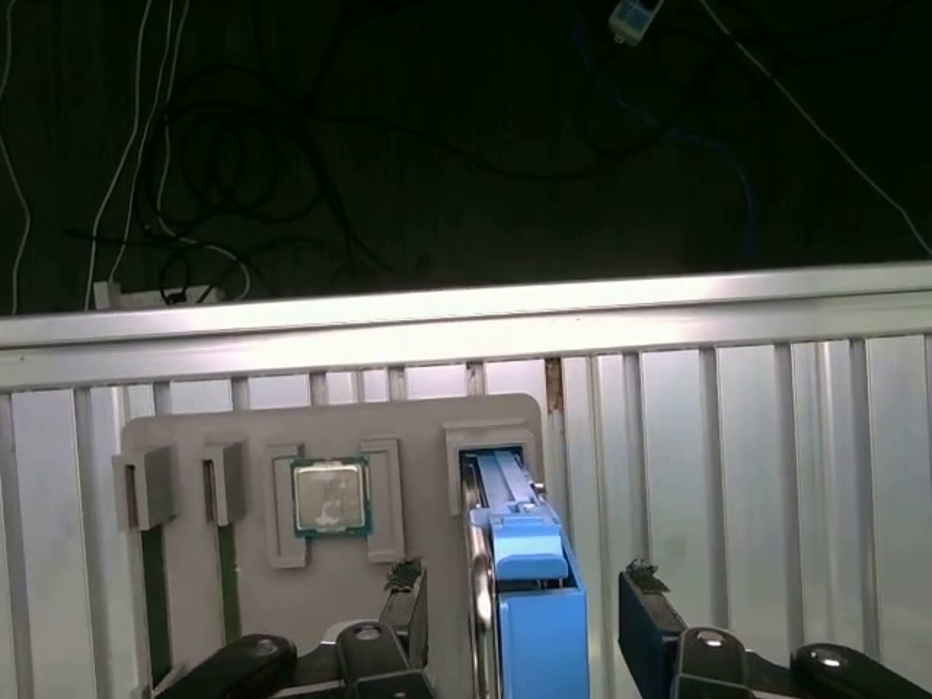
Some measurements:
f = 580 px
Operator: Would you need to add to the grey plastic holder tray at (222,466)'s x-coordinate to reach the centre's x?
Robot: yes
Operator: Taking min over x of the image's centre point and the grey plastic holder tray at (222,466), which would be picked, the centre or the object?
Robot: the object
